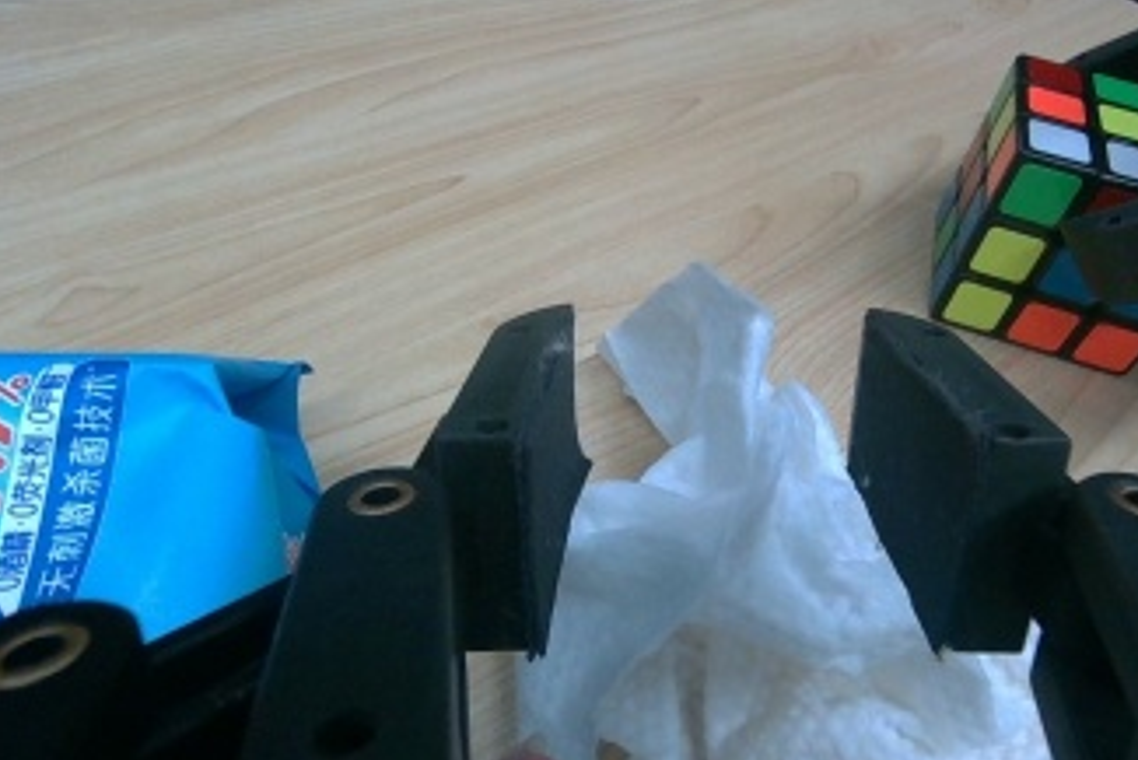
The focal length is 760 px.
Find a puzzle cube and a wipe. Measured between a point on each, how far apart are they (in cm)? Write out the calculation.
Puzzle cube: pixel (1094, 141), depth ≈ 18.1 cm
Wipe: pixel (113, 481), depth ≈ 9.2 cm
Gap across the image ≈ 18.4 cm
Depth gap = 18.1 - 9.2 = 8.9 cm
Distance = √(gap across the image² + depth gap²) = √(18.4² + 8.9²) = 20.4 cm
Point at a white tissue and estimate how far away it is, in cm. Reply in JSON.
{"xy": [677, 670], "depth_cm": 11.5}
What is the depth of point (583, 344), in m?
0.195
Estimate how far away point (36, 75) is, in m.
0.243
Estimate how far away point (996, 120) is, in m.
0.206
